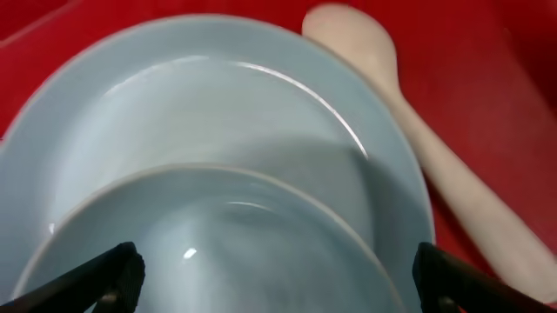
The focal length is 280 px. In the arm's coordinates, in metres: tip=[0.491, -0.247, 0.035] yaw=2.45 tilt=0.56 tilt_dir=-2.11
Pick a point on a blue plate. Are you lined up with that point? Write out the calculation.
Blue plate: pixel (202, 88)
Going straight down, the gripper lands at: (282, 242)
Error right in the image ≈ -0.037 m
Error up in the image ≈ 0.068 m
Image right, in the arm's axes = (cos(yaw), sin(yaw)) = (cos(2.45), sin(2.45)) = (-0.770, 0.638)
Image up, in the arm's axes = (-sin(yaw), cos(yaw)) = (-0.638, -0.770)
Move = error right × image right + error up × image up = -0.037 × (-0.770, 0.638) + 0.068 × (-0.638, -0.770) = (-0.015, -0.076) m
New position = tip + move = (0.491, -0.247) + (-0.015, -0.076) = (0.476, -0.323) m
Distance to move = √((-0.015)² + (-0.076)²) = 0.077 m
Lined up (within 0.02 m)? 0.077 ≥ 0.02, so no
